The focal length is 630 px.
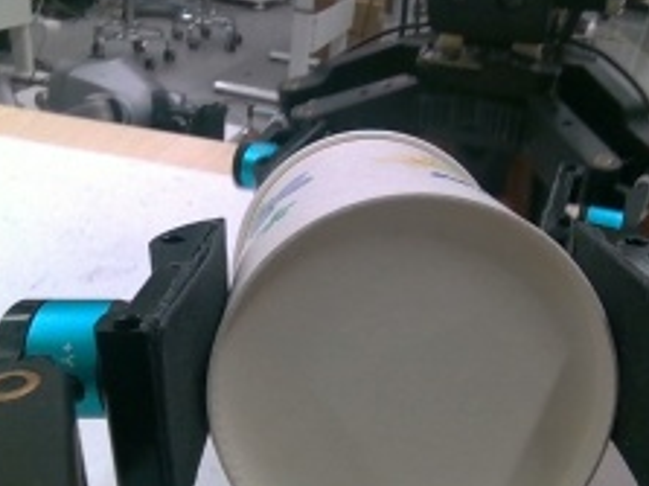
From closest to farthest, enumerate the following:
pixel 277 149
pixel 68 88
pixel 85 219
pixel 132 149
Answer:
pixel 277 149 → pixel 85 219 → pixel 132 149 → pixel 68 88

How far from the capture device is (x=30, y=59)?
2528 mm

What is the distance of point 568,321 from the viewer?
8.3 cm

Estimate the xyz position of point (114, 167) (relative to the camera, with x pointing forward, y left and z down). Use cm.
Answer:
(48.0, 15.8, -5.7)

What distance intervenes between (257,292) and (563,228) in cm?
10.7

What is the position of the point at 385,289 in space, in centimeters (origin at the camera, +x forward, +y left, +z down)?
(8.3, -0.8, 0.6)

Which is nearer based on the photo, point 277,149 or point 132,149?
point 277,149

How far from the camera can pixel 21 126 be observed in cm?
55.2

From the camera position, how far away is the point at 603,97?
7.75 inches

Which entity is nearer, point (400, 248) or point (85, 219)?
point (400, 248)

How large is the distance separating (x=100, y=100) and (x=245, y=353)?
6.208 feet

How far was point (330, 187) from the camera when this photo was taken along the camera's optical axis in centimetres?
9.4

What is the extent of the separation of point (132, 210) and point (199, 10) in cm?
354.9

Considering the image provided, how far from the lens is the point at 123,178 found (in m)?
0.462

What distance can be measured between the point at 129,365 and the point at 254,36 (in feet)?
12.666

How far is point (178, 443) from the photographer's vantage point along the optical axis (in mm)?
80

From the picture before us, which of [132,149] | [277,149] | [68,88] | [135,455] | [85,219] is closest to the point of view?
[135,455]

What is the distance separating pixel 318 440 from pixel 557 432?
0.107 ft

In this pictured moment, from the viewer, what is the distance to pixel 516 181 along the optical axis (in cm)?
21.7

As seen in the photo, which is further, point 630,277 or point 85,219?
point 85,219

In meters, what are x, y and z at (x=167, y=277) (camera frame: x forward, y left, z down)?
(0.086, 0.021, 0.005)

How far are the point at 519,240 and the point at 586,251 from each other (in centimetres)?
2.6

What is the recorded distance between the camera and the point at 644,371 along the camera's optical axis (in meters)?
0.083
